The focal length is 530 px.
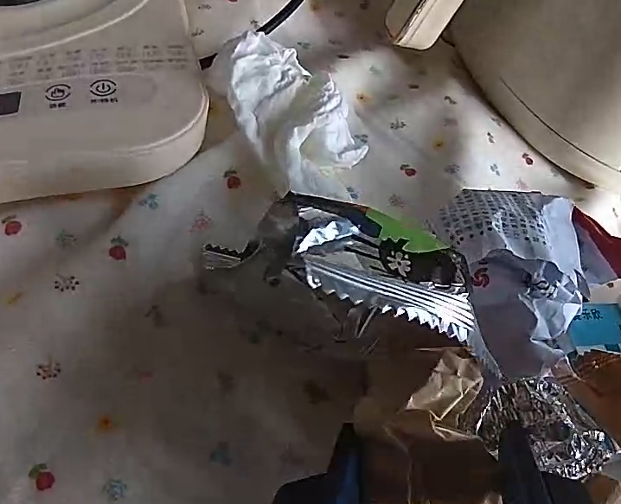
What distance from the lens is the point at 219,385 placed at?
0.158 m

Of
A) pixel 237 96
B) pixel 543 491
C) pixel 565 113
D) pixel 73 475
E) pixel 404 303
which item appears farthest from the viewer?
pixel 565 113

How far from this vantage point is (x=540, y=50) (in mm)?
267

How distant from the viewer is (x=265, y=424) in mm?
154

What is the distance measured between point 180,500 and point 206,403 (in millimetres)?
31

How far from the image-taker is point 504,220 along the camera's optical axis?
14.1cm

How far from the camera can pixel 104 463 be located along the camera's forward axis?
13.3cm

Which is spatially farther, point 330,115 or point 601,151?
point 601,151

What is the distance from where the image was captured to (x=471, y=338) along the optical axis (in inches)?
4.62

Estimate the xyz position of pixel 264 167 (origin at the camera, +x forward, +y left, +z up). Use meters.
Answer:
(0.211, 0.019, 0.034)

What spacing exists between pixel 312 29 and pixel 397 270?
242 millimetres

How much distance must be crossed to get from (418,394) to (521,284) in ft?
0.164

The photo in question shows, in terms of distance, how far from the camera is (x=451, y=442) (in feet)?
0.349

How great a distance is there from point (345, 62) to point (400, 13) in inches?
1.80

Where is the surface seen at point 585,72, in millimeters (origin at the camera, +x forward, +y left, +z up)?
(248, -142, 102)

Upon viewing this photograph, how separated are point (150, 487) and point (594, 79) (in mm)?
276

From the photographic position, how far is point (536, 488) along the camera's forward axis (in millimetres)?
79

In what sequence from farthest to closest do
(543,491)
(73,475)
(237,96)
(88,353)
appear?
(237,96), (88,353), (73,475), (543,491)

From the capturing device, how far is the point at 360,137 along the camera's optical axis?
25.7cm

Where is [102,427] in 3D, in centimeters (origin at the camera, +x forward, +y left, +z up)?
(13.9, 6.2, -4.8)

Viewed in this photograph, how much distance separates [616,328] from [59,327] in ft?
0.678

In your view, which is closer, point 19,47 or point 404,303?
point 404,303

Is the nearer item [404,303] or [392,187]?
[404,303]
